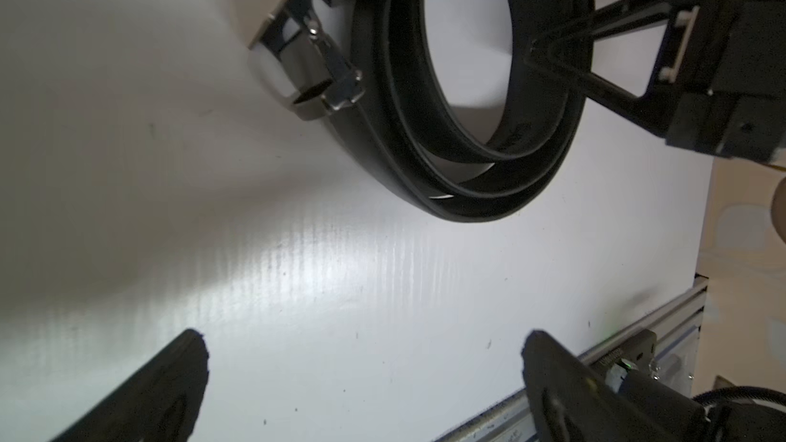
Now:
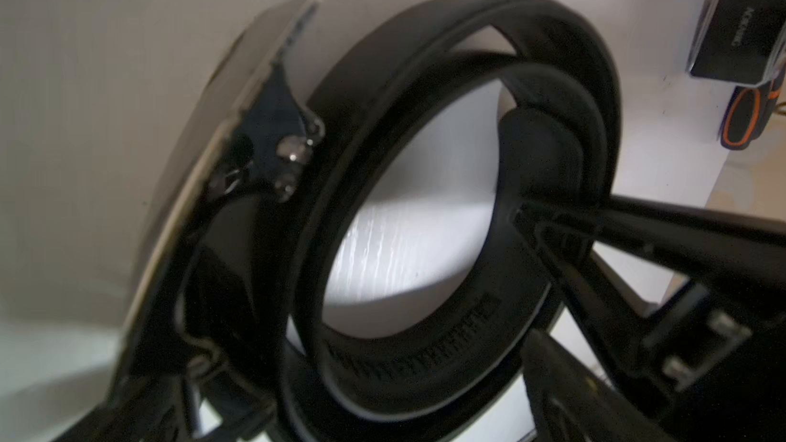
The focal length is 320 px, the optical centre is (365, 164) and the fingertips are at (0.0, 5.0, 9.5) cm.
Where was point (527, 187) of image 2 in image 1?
[535, 28]
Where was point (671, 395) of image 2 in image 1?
[669, 88]
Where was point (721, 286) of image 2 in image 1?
out of view
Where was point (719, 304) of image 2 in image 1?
[677, 8]
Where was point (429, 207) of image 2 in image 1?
[463, 47]
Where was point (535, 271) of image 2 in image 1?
[553, 87]
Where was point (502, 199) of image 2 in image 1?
[519, 54]
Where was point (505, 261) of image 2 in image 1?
[528, 92]
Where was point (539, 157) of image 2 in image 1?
out of view
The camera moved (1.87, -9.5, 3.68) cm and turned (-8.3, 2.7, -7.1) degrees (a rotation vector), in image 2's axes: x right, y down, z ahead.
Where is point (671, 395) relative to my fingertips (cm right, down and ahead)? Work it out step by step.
Same point in image 1: (669, 88)
Lens distortion: small
Corrected for the turn = (669, 88) rotated by (8.3, -2.7, 7.1) degrees = (661, 79)
Shift in y = 79 - 395 = -316 px
Pixels from centre = 79 - 164 = -85 px
Depth = (focal length * move down - pixels from centre * move ahead) / shift = (320 * (-9.5) - (-85) * 3.68) / (-316) = (-3040 - (-312.8)) / (-316) = -2727.2 / (-316) = 8.6 cm
Right of the camera: about 8.3 cm
Down from the camera: about 5.8 cm
From the fingertips = (right, down, depth) - fingertips = (8.3, 5.8, 8.6) - (0.0, 5.0, 9.5) = (8.3, 0.8, -0.9) cm
Would closing now pinch that exact spot? no
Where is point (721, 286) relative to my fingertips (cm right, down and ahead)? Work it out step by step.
Same point in image 1: out of view, so can't triangulate
Depth: about 8.8 cm
Right of the camera: about 9.9 cm
Down from the camera: about 3.1 cm
From the fingertips = (right, down, depth) - fingertips = (9.9, 3.1, 8.8) - (0.0, 5.0, 9.5) = (9.9, -1.9, -0.7) cm
Would closing now pinch that exact spot? no
